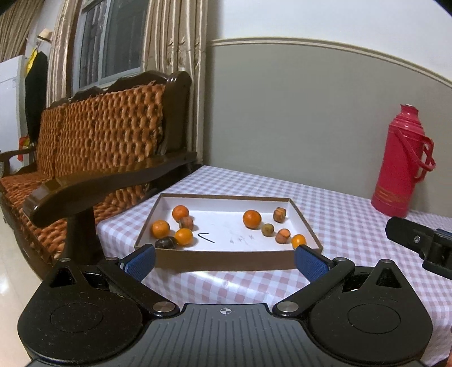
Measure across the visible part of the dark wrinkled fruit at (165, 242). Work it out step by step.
Physical size ≈ 4.1 cm
Opposite edges: (154, 242), (177, 242)
Apparent size = 177 − 154 = 23 px
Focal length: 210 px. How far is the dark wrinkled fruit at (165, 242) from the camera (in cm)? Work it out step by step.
Depth = focal length × physical size ÷ apparent size = 210 × 4.1 ÷ 23 = 37.4 cm
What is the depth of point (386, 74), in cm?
49.4
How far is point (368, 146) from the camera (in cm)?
62.2
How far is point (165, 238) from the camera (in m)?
0.361
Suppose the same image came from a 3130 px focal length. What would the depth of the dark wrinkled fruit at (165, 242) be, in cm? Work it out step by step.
Depth = focal length × physical size ÷ apparent size = 3130 × 4.1 ÷ 23 = 558.0 cm
